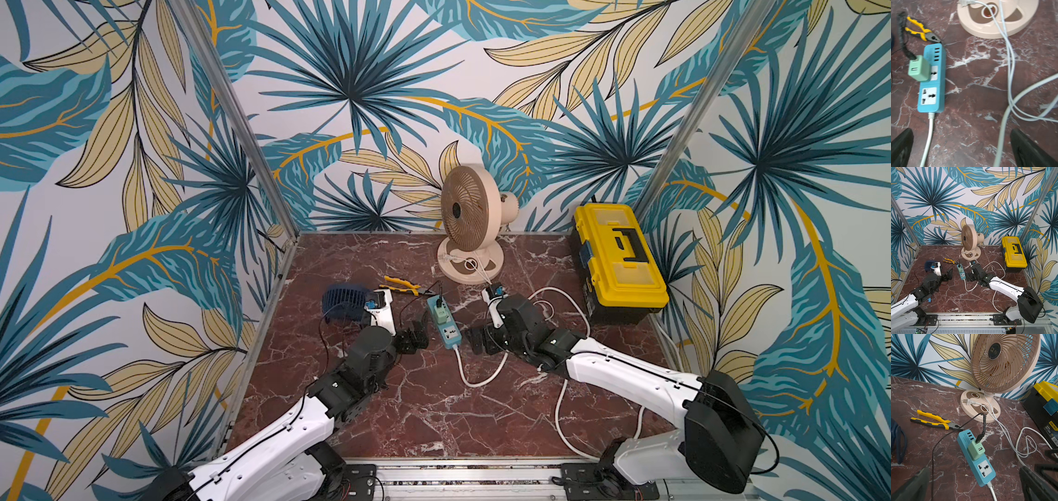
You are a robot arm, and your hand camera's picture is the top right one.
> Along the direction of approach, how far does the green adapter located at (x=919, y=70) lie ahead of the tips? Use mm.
The green adapter located at (x=919, y=70): 113 millimeters.
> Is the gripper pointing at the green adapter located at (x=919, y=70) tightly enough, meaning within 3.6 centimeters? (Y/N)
N
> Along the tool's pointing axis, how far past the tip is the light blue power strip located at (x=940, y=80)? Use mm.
About 139 millimeters, forward only.
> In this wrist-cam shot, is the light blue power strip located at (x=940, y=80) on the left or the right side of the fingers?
Left!
